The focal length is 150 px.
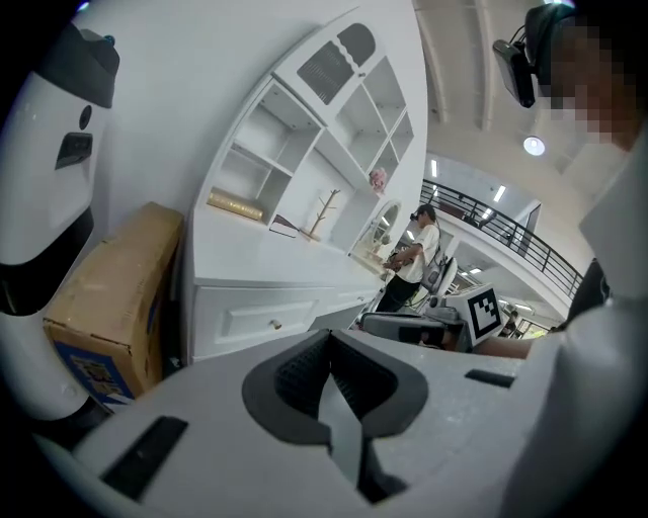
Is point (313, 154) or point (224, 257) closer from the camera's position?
point (224, 257)

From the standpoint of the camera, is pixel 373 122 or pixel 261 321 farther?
pixel 373 122

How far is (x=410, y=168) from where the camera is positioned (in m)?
1.67

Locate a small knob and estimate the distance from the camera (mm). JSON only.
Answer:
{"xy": [272, 323], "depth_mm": 376}

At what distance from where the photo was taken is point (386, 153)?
3.105ft

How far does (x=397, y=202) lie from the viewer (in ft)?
5.91

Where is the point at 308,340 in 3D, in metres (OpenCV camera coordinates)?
(-0.011, 0.052, 0.088)

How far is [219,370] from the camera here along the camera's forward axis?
53 millimetres

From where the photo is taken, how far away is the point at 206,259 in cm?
23.3

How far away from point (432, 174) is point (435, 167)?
266 mm

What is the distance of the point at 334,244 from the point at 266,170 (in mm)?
756

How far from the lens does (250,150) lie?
0.41 metres

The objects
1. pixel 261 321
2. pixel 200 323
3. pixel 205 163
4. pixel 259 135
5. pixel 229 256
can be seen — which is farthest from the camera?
pixel 259 135

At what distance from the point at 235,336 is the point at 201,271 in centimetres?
19.5

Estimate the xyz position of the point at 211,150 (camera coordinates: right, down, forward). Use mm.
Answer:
(-457, -428, 451)

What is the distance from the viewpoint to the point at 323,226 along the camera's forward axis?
1177 mm

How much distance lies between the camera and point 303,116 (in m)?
0.48

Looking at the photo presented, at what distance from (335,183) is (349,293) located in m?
0.79
